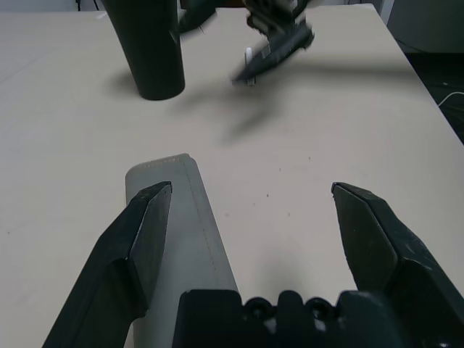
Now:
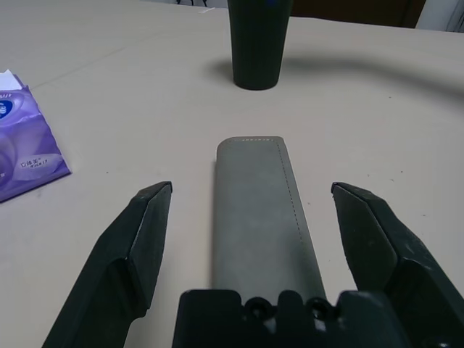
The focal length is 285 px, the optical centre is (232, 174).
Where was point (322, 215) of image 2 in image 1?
[238, 224]
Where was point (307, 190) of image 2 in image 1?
[222, 200]
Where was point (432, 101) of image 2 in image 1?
[328, 83]
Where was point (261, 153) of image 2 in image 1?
[168, 176]
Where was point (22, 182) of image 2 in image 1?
out of view
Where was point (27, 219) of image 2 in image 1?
out of view
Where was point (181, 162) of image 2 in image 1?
[91, 199]
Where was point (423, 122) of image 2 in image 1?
[322, 106]
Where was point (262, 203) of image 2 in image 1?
[173, 231]
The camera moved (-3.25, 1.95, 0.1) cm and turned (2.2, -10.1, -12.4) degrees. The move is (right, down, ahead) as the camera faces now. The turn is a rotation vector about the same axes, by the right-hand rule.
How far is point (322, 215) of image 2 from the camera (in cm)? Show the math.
Same point in image 1: (238, 224)
Lens distortion: small
With the camera's turn undone = (238, 224) rotated by (-2.2, 10.1, 12.4) degrees = (276, 242)
Disparity in x = 276 − 322 = -46 px
Pixels from centre = 276 − 232 = 44 px
Depth = (focal length × move right − pixels from centre × move ahead) / disparity = (285 × (-3.25) − 44 × 0.1) / (-46) = (-926.25 − 4.4) / (-46) = -930.65 / (-46) = 20.2 cm
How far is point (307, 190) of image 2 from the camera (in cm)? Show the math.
Same point in image 1: (222, 200)
Lens distortion: small
With the camera's turn undone = (222, 200) rotated by (-2.2, 10.1, 12.4) degrees = (266, 214)
Disparity in x = 266 − 307 = -41 px
Pixels from centre = 266 − 232 = 34 px
Depth = (focal length × move right − pixels from centre × move ahead) / disparity = (285 × (-3.25) − 34 × 0.1) / (-41) = (-926.25 − 3.4) / (-41) = -929.65 / (-41) = 22.7 cm
